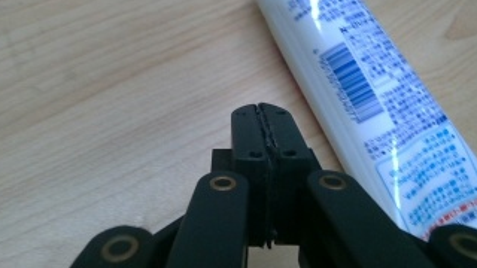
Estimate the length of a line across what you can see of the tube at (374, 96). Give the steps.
Physical span ≈ 4.5 cm
Endpoints: (326, 133), (413, 68)
Span in pixels = √((413 - 326)² + (133 - 68)²) = 109 px
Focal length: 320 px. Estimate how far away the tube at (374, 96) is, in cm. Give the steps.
Depth = focal length × physical span / span in pixels = 320 × 4.5 / 109 = 13.2 cm
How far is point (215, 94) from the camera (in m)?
0.153
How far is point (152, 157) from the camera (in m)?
0.139
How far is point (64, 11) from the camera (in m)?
0.167
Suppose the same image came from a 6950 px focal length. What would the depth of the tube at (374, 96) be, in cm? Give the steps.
Depth = focal length × physical span / span in pixels = 6950 × 4.5 / 109 = 286.9 cm
